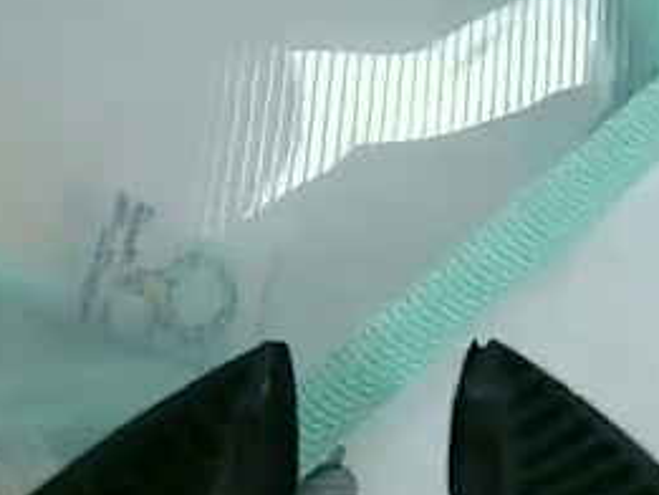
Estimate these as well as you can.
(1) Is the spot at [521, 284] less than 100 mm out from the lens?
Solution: nope
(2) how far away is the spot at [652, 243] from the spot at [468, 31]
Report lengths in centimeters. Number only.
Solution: 4.9
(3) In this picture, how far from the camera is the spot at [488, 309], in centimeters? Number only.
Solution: 18.9
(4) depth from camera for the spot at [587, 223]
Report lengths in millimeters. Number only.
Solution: 192
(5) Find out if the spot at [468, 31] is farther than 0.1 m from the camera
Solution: yep
